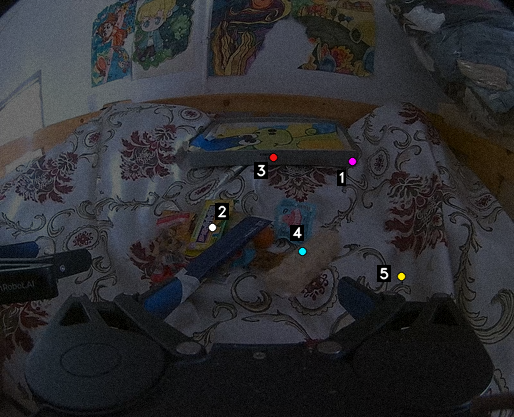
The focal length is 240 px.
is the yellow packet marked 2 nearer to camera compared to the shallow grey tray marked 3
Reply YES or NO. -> YES
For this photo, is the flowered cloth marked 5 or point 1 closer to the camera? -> flowered cloth marked 5
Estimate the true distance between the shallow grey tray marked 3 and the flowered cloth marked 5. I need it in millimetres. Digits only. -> 319
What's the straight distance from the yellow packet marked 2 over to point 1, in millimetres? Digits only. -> 299
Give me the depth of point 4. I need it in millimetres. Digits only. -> 283
